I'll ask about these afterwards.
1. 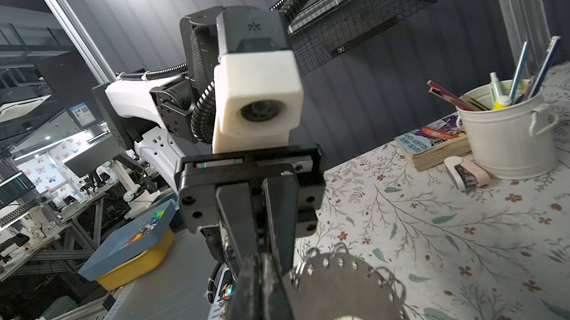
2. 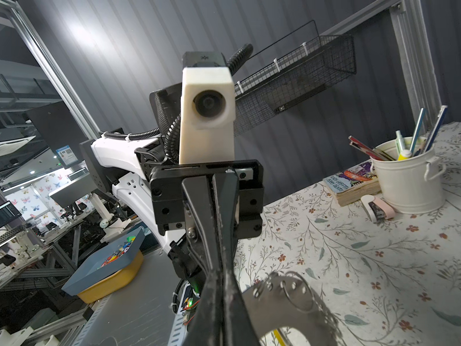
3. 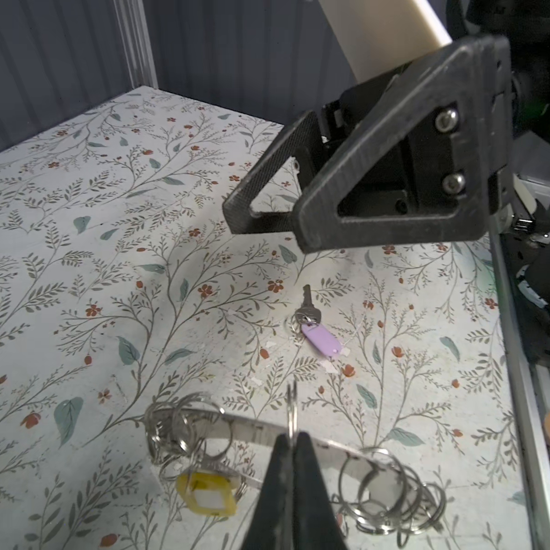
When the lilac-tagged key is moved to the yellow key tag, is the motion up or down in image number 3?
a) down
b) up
a
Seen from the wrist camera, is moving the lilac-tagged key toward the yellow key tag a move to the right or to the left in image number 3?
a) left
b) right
a
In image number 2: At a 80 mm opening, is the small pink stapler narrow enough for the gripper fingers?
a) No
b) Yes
b
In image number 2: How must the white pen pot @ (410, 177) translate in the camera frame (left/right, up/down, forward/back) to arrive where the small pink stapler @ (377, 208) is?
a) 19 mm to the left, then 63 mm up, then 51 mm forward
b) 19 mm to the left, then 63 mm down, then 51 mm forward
b
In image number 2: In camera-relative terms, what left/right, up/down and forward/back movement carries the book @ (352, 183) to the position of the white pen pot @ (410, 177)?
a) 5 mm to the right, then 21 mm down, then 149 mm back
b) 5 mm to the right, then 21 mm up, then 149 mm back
b
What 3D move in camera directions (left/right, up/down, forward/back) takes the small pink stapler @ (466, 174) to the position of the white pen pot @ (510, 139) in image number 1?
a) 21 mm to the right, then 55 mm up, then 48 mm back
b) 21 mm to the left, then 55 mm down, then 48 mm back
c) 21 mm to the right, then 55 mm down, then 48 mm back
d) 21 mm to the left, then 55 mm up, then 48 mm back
a
